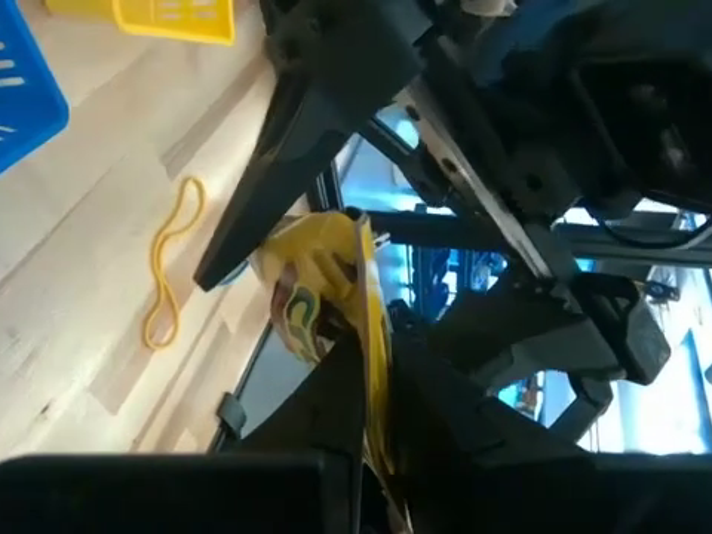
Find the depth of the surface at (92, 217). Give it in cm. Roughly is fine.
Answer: 29 cm
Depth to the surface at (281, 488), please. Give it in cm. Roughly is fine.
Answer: 3 cm
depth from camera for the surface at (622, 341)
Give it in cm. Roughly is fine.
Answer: 16 cm
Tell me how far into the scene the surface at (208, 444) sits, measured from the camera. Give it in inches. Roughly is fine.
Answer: 18 in
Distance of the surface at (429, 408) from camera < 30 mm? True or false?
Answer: false
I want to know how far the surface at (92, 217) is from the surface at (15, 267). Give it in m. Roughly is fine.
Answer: 0.06 m
